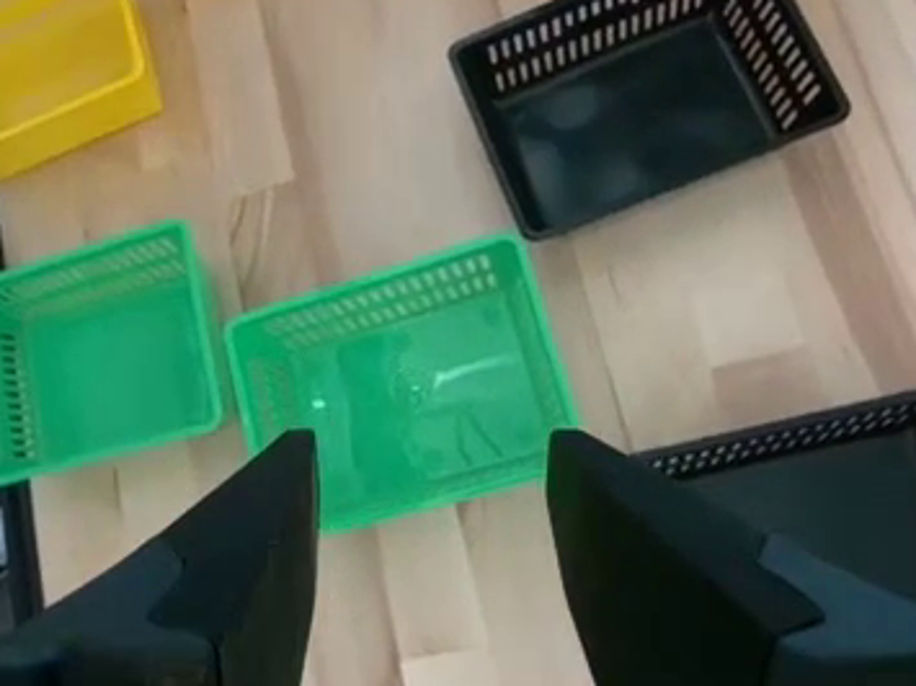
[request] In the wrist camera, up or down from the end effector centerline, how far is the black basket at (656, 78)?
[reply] Up 1.9 centimeters.
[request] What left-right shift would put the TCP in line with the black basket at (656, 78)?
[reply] Right 14.6 centimeters.
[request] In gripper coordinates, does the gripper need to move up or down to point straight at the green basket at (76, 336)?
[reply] Down.
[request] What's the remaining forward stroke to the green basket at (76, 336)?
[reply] Around 36.3 centimeters.
